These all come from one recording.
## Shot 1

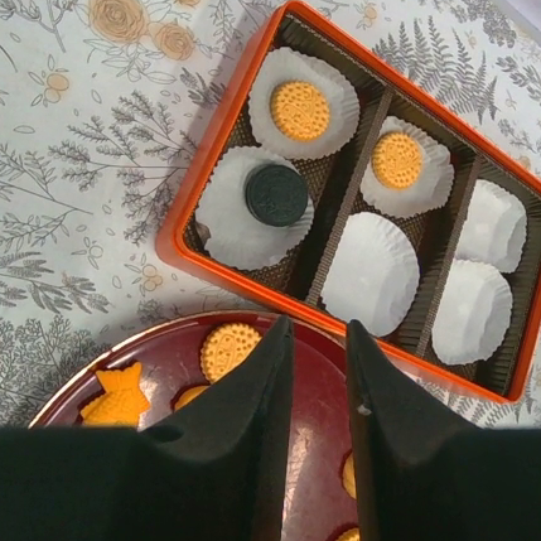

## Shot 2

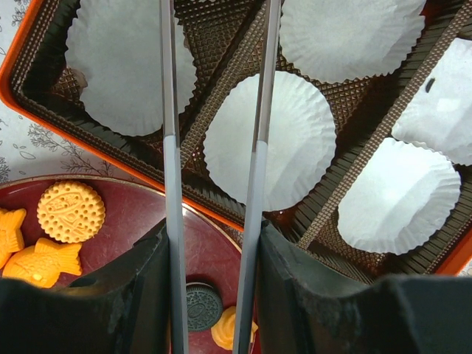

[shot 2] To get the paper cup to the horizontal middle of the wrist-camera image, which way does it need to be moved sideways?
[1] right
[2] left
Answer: 2
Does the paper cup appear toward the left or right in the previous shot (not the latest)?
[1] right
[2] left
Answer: 1
